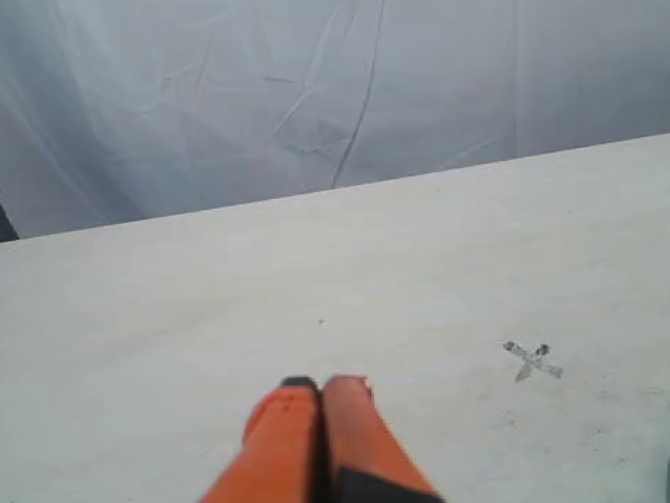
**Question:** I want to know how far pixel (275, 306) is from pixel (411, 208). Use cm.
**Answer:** 19.5

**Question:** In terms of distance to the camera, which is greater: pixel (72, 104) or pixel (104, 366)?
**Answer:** pixel (72, 104)

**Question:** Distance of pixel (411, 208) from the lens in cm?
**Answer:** 65.2

